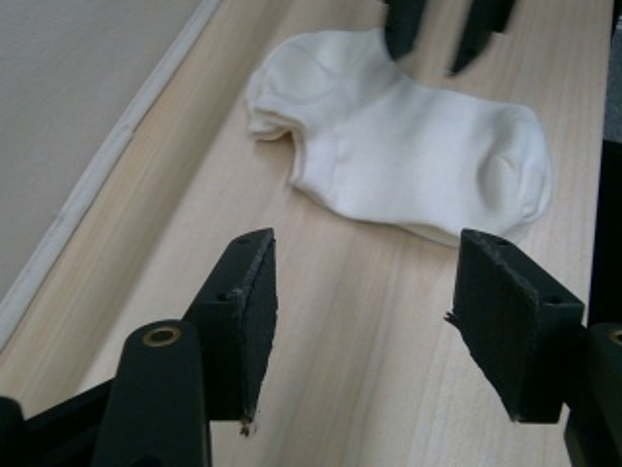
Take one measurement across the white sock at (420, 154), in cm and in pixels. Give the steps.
True size ≈ 15.6 cm
Edge pixels: (258, 70), (537, 215)
Size in pixels = √((537 − 258)² + (215 − 70)²) = 314 px
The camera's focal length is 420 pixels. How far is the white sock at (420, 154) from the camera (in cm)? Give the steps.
Distance from the camera = focal length × true size / size in pixels = 420 × 15.6 / 314 = 20.9 cm
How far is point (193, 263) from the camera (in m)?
0.183
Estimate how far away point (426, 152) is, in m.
0.207
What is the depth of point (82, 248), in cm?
18.4
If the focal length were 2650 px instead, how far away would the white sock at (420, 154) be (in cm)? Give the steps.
Distance from the camera = focal length × true size / size in pixels = 2650 × 15.6 / 314 = 131.7 cm
